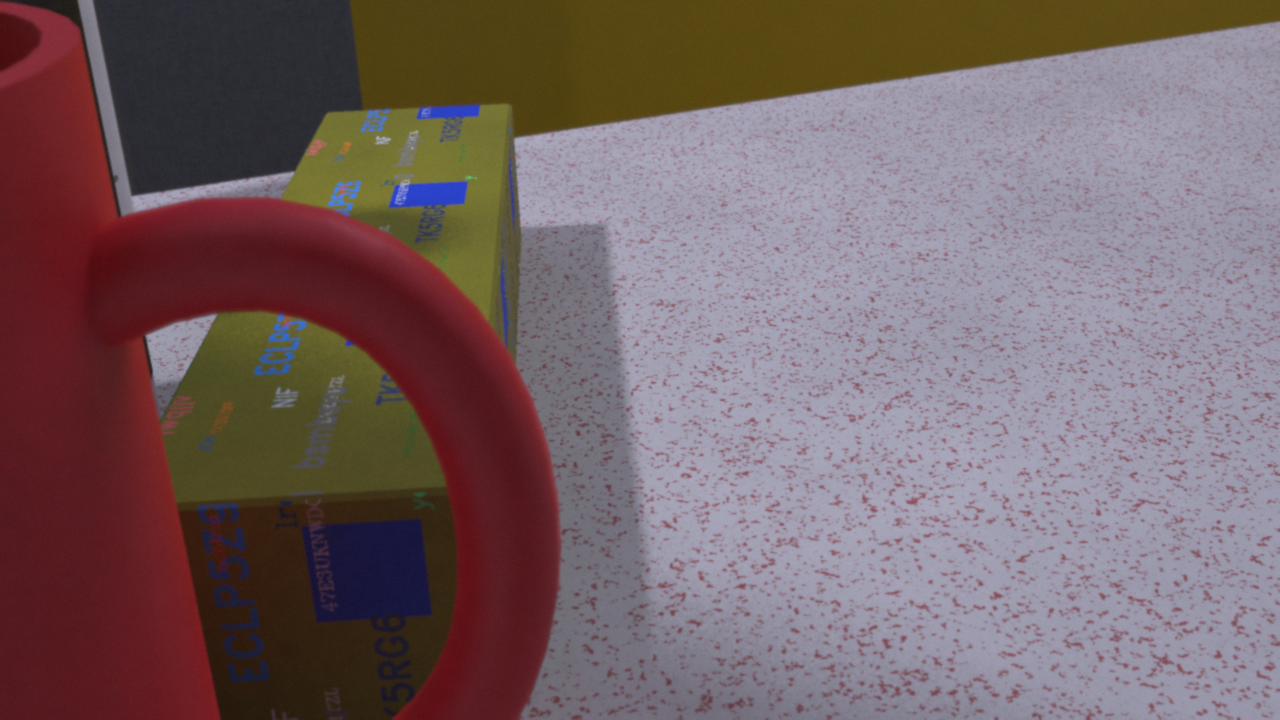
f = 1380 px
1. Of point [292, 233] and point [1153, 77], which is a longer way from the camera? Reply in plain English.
As for point [292, 233] and point [1153, 77], the farther away is point [1153, 77].
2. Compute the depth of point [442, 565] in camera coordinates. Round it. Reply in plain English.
In this image, the depth of point [442, 565] is roughly 18 cm.
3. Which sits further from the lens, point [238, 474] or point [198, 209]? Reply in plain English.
Of point [198, 209] and point [238, 474], the camera is farther from point [238, 474].
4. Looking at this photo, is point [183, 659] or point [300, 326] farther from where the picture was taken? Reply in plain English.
In this photo, of point [183, 659] and point [300, 326], the more distant one is point [300, 326].
